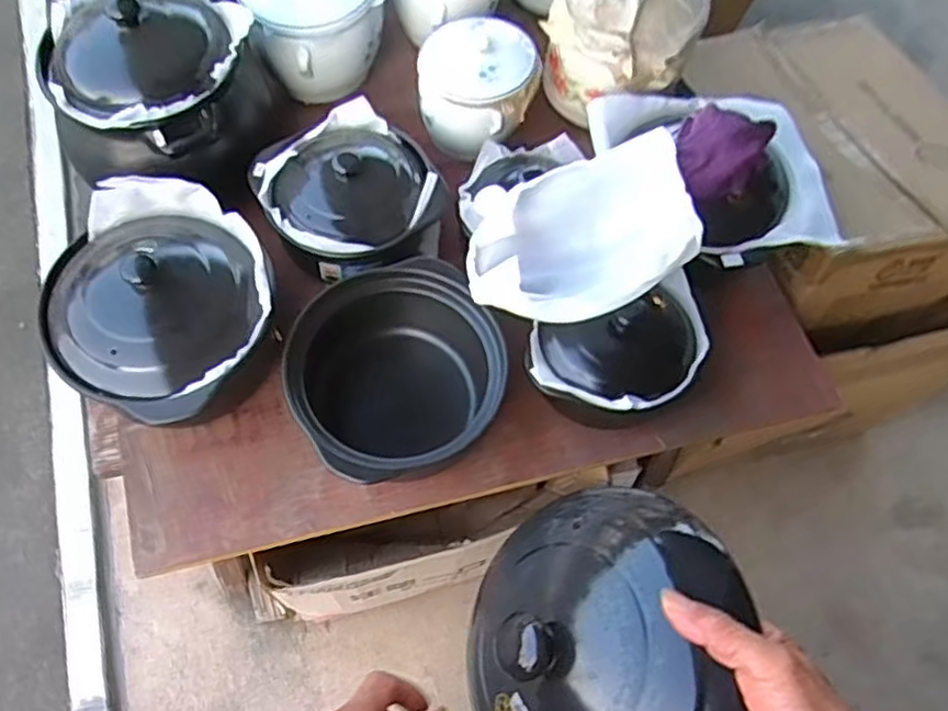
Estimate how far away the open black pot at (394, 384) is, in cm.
88.8
